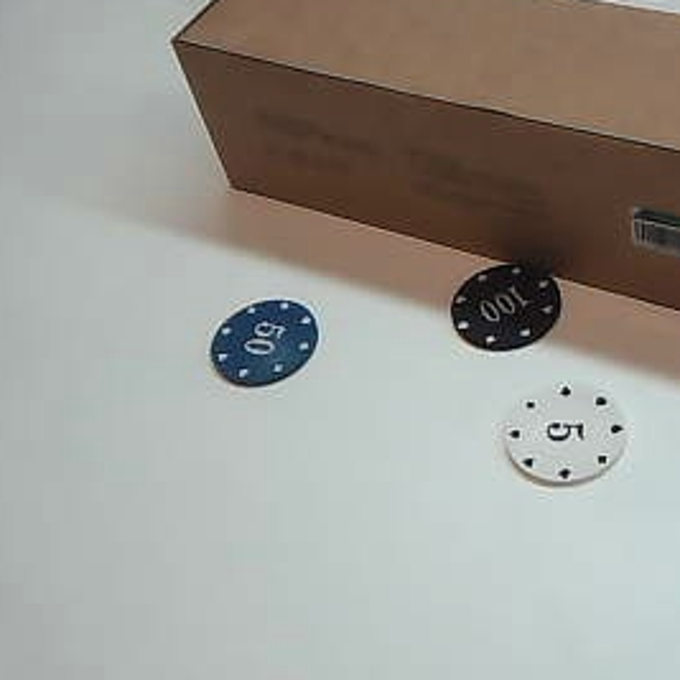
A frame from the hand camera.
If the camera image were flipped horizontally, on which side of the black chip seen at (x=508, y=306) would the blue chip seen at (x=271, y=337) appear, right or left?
Right
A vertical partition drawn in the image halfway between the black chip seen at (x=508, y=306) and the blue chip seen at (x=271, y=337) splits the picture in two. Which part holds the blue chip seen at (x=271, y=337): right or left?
Left
